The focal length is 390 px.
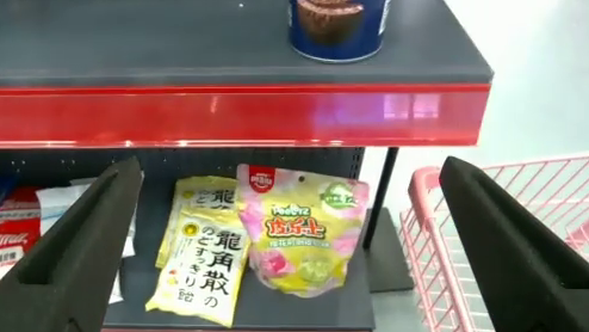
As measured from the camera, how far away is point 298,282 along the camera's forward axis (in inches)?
22.60

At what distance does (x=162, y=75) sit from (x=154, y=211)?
19.29 inches

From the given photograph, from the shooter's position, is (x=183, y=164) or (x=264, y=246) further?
(x=183, y=164)

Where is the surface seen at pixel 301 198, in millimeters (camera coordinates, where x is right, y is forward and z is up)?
(8, 512, -44)

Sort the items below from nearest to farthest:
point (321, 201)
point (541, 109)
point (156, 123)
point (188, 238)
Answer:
point (156, 123)
point (321, 201)
point (188, 238)
point (541, 109)

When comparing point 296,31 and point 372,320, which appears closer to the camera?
point 296,31

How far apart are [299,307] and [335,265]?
9.1cm

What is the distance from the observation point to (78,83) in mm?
249

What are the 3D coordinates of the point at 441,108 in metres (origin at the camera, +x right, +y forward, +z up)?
(0.095, 0.267, 0.037)

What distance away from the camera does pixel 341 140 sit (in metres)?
0.27

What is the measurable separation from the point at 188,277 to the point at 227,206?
14.7 cm

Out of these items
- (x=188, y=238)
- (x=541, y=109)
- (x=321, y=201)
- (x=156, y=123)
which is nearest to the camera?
(x=156, y=123)

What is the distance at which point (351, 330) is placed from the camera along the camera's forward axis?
567 mm

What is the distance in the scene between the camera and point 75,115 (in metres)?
0.26

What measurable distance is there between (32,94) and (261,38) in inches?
6.33

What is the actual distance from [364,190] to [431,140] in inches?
9.11

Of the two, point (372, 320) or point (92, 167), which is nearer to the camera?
point (372, 320)

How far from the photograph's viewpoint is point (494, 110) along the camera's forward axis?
6.431ft

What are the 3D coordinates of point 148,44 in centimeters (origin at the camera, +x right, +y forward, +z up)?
(-10.6, 28.0, 8.7)

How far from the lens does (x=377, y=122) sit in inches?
10.55

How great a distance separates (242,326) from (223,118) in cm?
39.9

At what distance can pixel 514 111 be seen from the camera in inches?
77.88

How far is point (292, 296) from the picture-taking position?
0.59 metres
